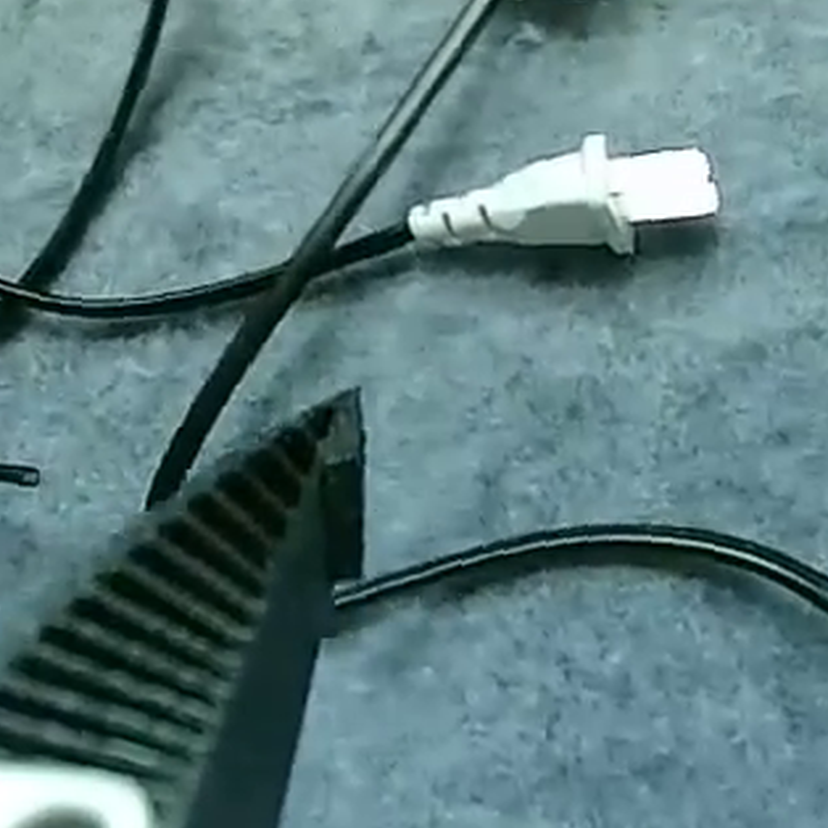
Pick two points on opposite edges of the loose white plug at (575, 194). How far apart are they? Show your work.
Physical size ≈ 4.4 cm
Opposite edges: (468, 191), (719, 198)
Size in the image = sqrt((719 - 468)^2 + (198 - 191)^2) = 251 px
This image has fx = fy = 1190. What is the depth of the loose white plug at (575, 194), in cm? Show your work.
Depth = focal length * physical size / size in the image = 1190 * 4.4 / 251 = 20.9 cm
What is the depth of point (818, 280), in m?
0.211
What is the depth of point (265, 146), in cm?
23.8
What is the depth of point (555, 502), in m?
0.212
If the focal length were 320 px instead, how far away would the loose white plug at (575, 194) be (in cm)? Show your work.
Depth = focal length * physical size / size in the image = 320 * 4.4 / 251 = 5.6 cm
